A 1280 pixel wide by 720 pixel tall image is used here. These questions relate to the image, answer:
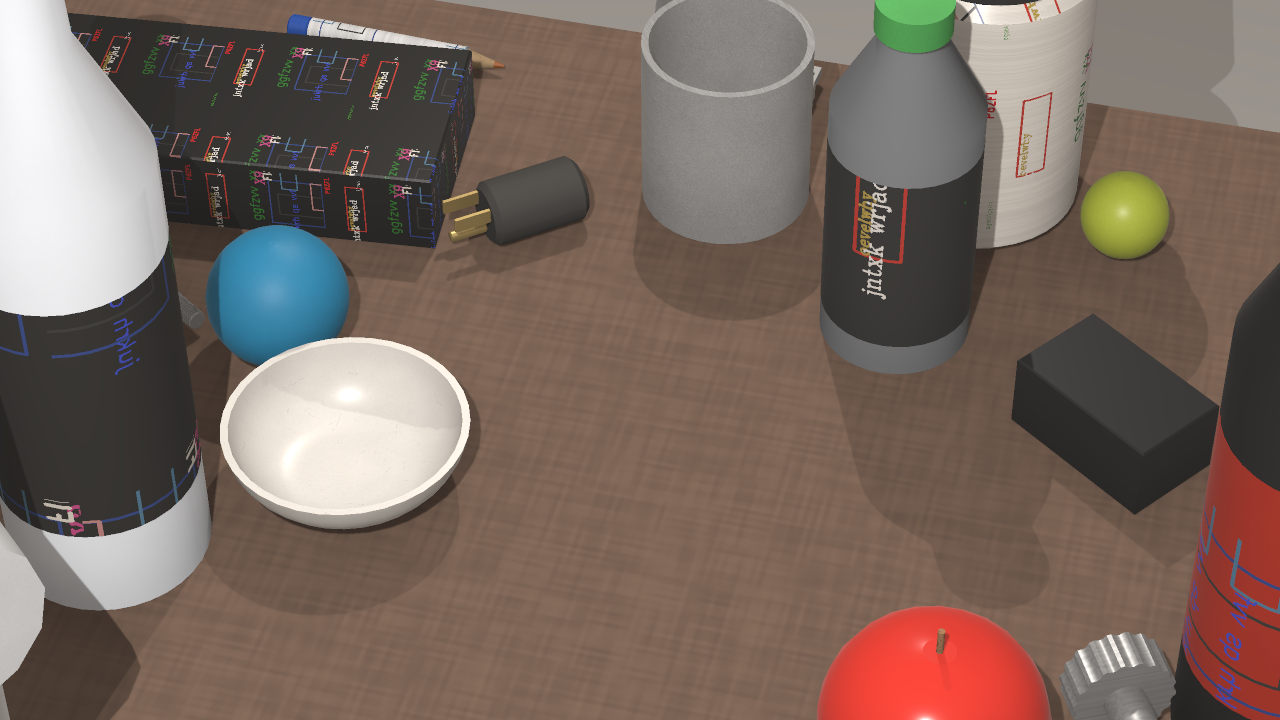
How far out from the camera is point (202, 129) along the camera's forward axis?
1334 mm

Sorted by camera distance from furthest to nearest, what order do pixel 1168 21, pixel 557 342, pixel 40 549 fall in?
pixel 1168 21
pixel 557 342
pixel 40 549

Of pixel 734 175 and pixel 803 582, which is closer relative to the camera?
pixel 803 582

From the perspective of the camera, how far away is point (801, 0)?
2.55 m

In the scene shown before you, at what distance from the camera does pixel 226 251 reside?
126.2 centimetres

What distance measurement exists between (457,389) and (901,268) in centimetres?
17.7

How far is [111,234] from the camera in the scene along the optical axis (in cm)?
107.6

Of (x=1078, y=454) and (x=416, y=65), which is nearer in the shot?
(x=1078, y=454)

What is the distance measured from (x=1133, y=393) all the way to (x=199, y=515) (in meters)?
0.36

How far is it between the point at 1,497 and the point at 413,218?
23.0cm

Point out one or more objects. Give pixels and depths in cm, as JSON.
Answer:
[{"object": "block", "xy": [1114, 413], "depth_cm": 121.7}, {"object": "mug", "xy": [726, 138], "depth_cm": 129.7}]

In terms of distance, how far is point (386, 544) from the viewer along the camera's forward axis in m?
1.22

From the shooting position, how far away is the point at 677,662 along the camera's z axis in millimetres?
1174

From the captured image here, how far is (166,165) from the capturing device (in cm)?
132.6

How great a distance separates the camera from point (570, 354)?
1.29 meters

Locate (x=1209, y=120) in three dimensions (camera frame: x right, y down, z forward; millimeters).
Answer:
(432, -182, 2437)

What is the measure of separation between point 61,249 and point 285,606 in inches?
7.44

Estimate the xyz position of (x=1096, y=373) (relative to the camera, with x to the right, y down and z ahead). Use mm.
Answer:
(175, 5, 1233)
